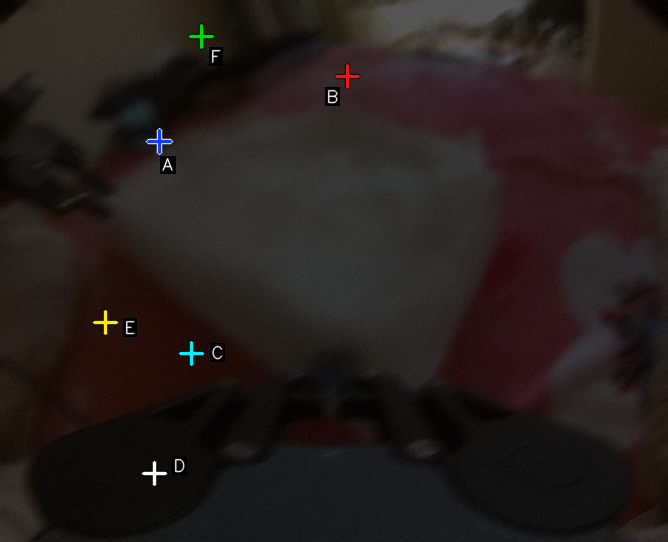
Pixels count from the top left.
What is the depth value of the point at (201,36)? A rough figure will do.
approx. 123 cm
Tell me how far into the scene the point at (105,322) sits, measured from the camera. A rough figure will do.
approx. 28 cm
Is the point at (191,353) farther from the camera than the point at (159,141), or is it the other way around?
the point at (159,141)
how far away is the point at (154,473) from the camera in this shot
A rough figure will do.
approx. 5 cm
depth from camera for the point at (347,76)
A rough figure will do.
approx. 46 cm
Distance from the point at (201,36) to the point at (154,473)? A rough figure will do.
approx. 204 cm
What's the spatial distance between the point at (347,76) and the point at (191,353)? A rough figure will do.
approx. 51 cm
